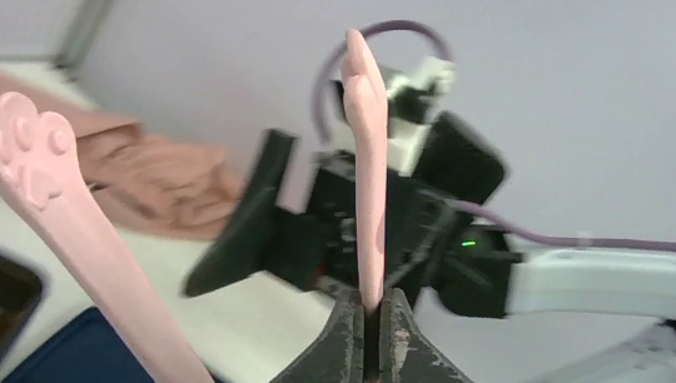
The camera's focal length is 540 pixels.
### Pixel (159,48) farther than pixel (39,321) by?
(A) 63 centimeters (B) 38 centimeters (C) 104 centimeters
(B)

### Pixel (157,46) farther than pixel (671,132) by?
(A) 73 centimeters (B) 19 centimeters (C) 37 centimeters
(B)

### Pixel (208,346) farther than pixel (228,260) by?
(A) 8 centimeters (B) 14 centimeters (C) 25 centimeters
(C)

